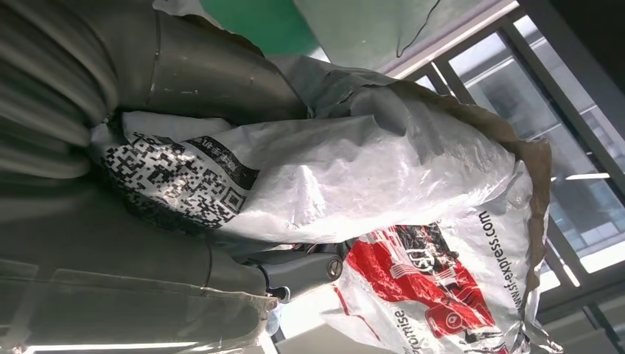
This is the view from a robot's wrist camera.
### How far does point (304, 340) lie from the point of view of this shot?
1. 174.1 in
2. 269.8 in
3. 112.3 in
3

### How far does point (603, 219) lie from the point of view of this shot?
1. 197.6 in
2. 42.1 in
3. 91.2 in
3

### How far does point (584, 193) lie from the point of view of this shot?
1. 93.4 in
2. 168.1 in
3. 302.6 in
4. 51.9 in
1

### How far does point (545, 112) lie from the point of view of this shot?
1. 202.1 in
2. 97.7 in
2

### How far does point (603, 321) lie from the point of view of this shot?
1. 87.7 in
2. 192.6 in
1

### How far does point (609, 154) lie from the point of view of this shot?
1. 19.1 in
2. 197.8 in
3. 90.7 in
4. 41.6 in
3

